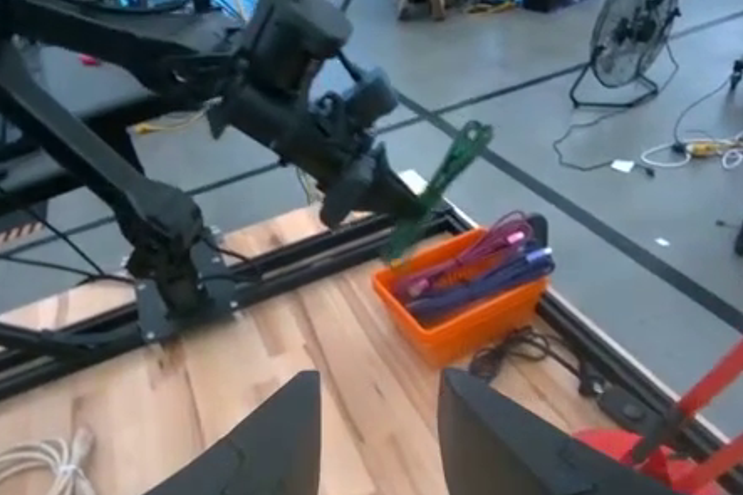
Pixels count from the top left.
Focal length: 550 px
1. Report fingertip-to-orange basket at 446,339 range. Give it in centimetres. Digits only.
44
